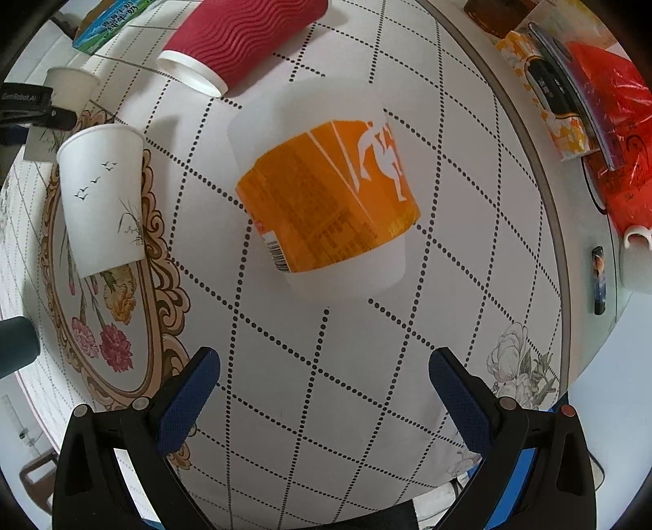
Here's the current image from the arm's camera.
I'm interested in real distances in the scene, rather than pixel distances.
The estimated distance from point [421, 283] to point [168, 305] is 25.2 cm.
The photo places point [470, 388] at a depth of 7.3 cm.
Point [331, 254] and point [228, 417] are 22.5 cm apart.
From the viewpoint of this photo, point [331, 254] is 12.8 cm away.
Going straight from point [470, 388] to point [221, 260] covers 21.4 cm.
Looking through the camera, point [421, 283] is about 22.4 cm away.
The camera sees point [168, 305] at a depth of 22.0 cm.
